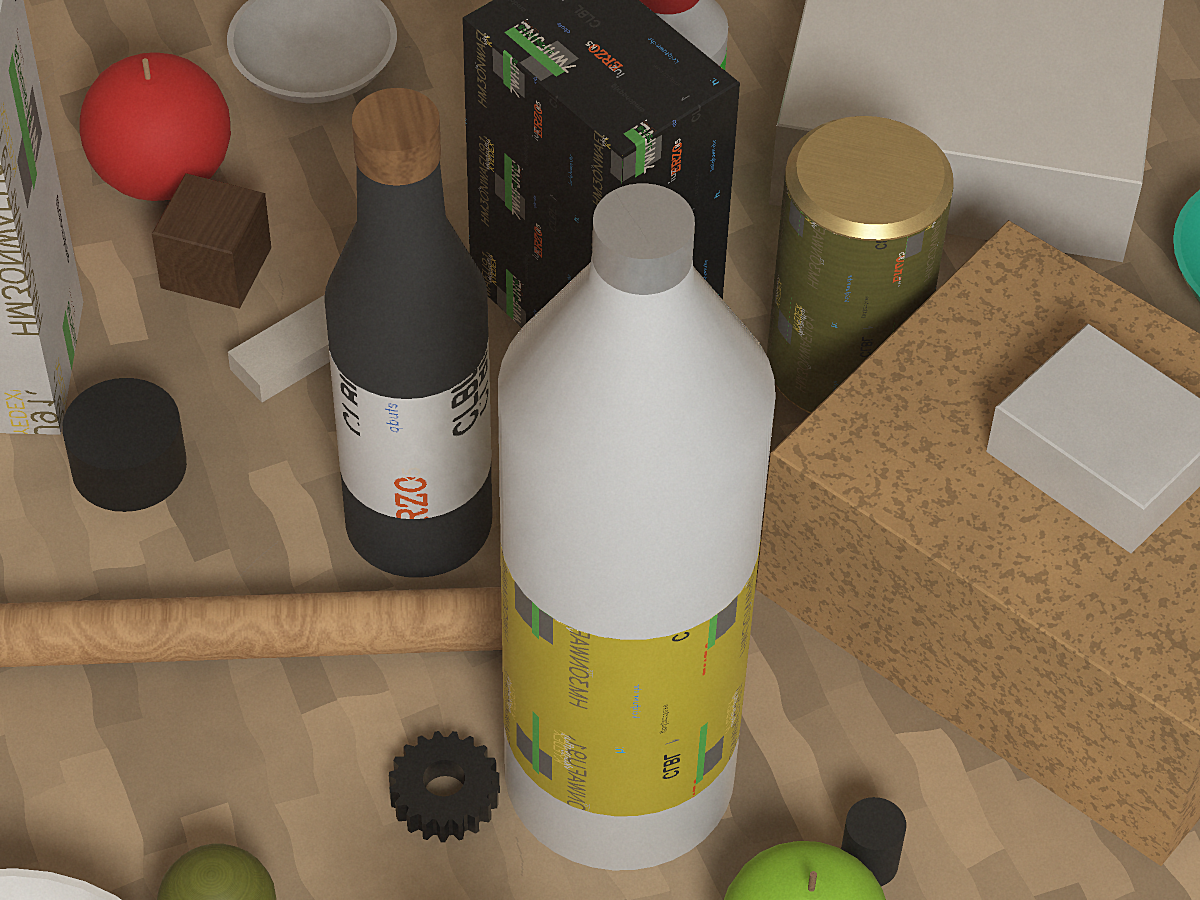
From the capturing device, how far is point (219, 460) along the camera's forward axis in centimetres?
115.9

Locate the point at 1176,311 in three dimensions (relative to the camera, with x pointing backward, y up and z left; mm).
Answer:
(-1217, 60, -250)

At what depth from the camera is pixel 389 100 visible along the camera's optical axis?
3.165 feet

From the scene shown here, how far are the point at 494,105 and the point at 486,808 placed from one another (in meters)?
0.278

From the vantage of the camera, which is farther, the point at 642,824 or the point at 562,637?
the point at 642,824

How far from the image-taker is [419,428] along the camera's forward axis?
1.048m

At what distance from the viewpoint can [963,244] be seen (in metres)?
1.238

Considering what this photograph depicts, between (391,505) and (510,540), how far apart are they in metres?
0.173

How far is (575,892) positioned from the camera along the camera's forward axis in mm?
1040

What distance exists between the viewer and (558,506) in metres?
0.876

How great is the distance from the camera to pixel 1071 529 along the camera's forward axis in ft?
3.383

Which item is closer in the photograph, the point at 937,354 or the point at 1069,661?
the point at 1069,661

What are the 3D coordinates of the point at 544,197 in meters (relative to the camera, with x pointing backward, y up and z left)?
(-1.122, 0.101, 0.022)

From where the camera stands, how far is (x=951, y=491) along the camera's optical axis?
3.414 feet

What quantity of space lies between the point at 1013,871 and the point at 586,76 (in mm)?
341

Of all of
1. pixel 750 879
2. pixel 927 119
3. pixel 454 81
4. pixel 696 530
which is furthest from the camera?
pixel 454 81

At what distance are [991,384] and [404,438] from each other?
0.225 m
